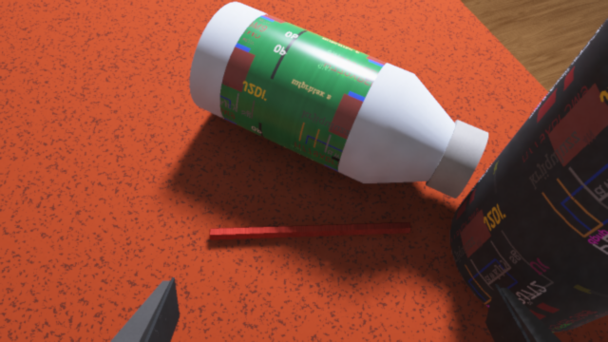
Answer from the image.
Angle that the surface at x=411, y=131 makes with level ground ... 41 degrees
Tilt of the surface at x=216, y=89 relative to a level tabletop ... 72 degrees
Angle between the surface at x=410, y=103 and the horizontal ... 28 degrees
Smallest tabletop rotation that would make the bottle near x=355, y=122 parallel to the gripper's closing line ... 26 degrees
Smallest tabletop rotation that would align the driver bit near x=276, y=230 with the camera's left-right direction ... 4 degrees
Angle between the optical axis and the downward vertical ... 33 degrees
